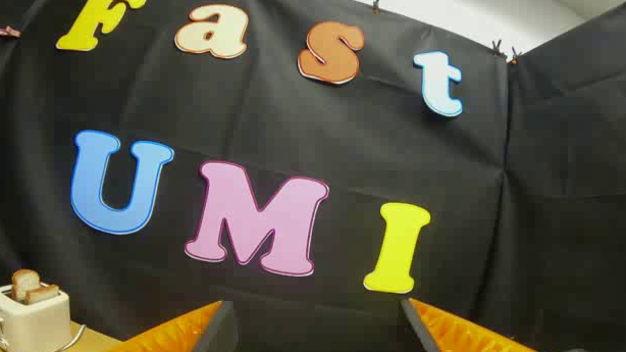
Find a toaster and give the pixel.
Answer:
[29, 319]

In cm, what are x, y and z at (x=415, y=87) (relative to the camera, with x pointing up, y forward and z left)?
(31.9, 98.1, -32.1)

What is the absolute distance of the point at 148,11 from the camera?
35.82 inches

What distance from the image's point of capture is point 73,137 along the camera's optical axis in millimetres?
805

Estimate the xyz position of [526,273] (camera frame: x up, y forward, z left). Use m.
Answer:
(-0.326, 0.773, -0.603)

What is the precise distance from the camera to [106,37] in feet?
2.861

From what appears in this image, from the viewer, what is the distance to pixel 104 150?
812 millimetres

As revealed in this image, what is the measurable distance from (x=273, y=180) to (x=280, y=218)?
0.380 feet

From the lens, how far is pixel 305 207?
0.857 m

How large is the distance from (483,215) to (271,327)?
713 mm

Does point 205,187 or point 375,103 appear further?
point 375,103

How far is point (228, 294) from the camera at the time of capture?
79.3 cm

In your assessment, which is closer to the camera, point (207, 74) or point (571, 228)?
point (571, 228)

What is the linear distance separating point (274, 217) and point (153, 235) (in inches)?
12.94

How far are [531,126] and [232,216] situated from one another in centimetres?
97.1

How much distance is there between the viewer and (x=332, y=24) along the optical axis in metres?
0.993

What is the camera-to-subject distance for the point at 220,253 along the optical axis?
2.651 ft
